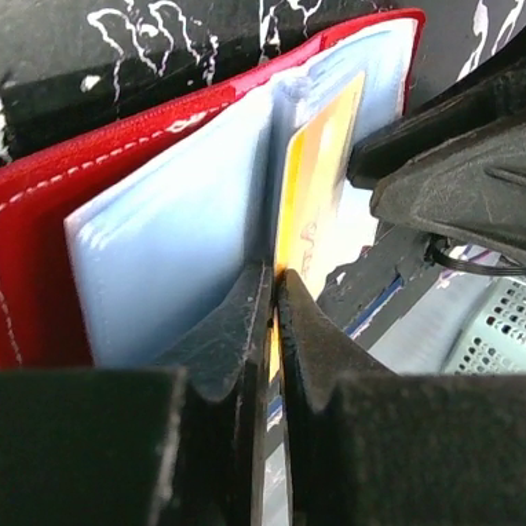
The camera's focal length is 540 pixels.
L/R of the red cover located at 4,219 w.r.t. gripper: Left
